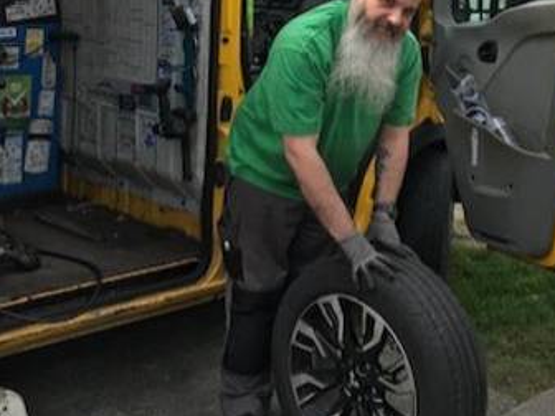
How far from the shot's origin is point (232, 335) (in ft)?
12.7

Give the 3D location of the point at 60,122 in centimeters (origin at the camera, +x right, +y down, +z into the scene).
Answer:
(-102, -40, 545)

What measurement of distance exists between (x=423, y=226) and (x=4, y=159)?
1.95 m

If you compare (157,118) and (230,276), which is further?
(157,118)

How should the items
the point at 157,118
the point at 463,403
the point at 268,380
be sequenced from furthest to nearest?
the point at 157,118 > the point at 268,380 > the point at 463,403

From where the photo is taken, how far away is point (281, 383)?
3734 millimetres

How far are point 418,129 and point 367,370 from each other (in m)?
1.77

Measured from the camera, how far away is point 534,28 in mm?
4449

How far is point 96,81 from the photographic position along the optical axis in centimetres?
515

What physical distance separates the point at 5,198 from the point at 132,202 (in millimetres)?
645

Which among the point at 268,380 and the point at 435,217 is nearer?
the point at 268,380

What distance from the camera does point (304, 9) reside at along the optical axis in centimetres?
553

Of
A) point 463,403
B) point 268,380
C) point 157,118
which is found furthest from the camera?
point 157,118

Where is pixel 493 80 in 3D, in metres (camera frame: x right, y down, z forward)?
(0.90, -0.53, 4.67)

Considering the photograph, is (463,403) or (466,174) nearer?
(463,403)

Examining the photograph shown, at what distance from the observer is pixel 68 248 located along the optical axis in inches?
189

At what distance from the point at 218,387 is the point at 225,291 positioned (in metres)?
0.36

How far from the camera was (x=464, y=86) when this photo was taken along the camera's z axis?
4789 mm

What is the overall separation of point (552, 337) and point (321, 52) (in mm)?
2110

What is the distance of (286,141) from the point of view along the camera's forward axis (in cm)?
344

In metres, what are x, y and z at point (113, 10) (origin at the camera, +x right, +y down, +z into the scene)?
(-0.70, -0.85, 4.91)

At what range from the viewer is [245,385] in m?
3.87

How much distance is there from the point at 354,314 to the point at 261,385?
1.82 ft
